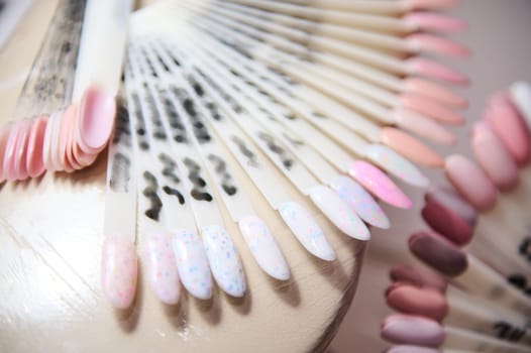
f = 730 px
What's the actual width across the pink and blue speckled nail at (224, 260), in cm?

1 cm

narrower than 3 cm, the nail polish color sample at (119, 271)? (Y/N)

Y

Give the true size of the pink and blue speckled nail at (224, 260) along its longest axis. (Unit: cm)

3 cm

